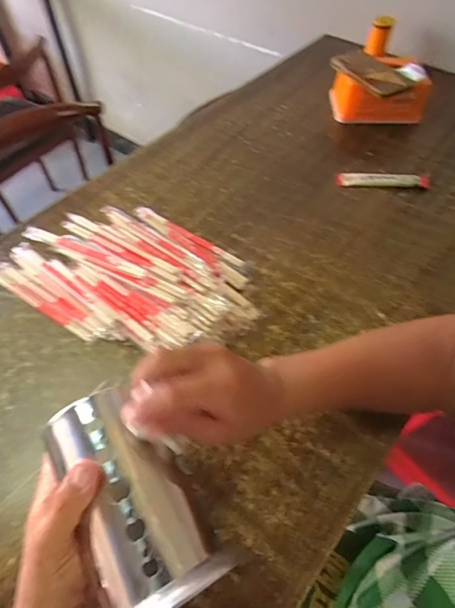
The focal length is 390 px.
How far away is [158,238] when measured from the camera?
0.563 metres

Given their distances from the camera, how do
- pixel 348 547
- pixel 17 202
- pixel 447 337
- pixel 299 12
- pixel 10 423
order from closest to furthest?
pixel 447 337 < pixel 10 423 < pixel 348 547 < pixel 299 12 < pixel 17 202

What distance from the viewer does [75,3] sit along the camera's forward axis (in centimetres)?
166.3

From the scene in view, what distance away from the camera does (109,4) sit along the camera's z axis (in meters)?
1.515

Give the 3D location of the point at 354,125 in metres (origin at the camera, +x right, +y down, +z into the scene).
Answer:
(0.249, -0.349, 0.768)

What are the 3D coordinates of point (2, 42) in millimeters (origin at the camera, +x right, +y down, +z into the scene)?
(-1159, -1347, 2019)

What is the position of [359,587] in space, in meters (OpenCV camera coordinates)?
(0.143, 0.308, 0.427)

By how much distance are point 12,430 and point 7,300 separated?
0.607 ft

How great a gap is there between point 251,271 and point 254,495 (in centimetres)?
28.7

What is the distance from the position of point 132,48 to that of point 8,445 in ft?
5.366

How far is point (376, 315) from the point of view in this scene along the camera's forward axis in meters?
0.506

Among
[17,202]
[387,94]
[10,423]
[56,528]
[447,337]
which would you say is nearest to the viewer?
[56,528]

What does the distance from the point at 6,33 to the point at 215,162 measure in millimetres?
2022

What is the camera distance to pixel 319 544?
1.190 ft

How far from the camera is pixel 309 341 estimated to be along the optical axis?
487 millimetres

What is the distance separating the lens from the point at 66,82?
1940mm

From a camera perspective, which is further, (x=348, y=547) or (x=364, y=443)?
(x=348, y=547)

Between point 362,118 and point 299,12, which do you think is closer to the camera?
point 362,118

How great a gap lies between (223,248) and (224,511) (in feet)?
1.123

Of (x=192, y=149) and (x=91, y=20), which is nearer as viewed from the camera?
(x=192, y=149)

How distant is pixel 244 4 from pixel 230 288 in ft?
3.112

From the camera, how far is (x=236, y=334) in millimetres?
489

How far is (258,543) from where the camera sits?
1.194ft
